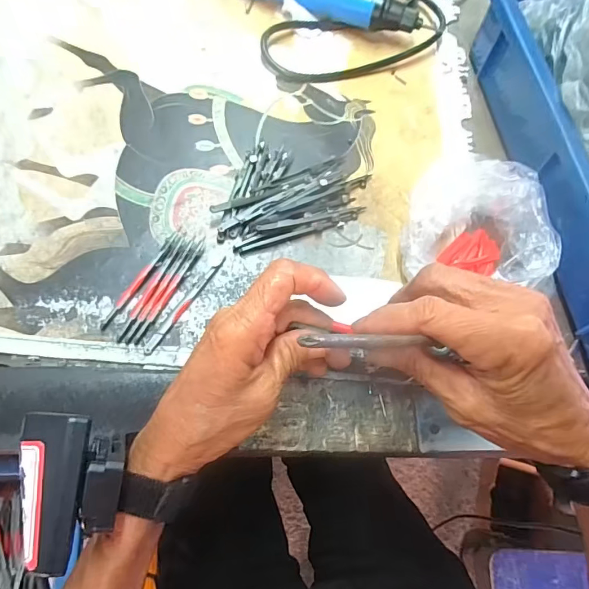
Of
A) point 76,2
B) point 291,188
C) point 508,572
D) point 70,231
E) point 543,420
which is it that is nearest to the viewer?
point 543,420

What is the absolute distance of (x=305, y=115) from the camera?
46.7cm

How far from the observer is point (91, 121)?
1.387ft

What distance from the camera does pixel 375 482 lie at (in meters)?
0.503

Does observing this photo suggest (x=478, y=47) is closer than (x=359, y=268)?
No

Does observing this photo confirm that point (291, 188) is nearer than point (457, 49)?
Yes

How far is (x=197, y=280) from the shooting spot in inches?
14.42

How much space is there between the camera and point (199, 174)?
418mm

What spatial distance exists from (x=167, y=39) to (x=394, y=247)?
32.6 centimetres

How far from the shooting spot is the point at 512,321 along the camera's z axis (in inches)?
7.40

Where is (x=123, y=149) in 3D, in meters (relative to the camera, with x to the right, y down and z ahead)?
(-0.161, -0.132, 0.417)

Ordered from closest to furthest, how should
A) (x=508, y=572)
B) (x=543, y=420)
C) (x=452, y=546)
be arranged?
(x=543, y=420), (x=508, y=572), (x=452, y=546)

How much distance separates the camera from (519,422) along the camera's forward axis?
0.199m

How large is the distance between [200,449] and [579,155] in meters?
0.370

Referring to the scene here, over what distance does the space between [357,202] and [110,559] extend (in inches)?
13.87

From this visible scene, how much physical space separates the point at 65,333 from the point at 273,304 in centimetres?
21.2

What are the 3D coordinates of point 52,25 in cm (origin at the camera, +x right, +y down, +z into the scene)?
(-24.9, -26.9, 46.7)

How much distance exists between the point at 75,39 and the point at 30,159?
15.2 centimetres

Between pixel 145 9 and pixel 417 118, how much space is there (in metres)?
0.312

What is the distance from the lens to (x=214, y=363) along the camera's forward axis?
0.200 metres

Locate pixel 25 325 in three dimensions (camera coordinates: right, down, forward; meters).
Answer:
(-0.214, 0.026, 0.327)

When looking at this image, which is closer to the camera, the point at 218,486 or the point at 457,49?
the point at 218,486

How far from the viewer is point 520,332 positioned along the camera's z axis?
0.603ft
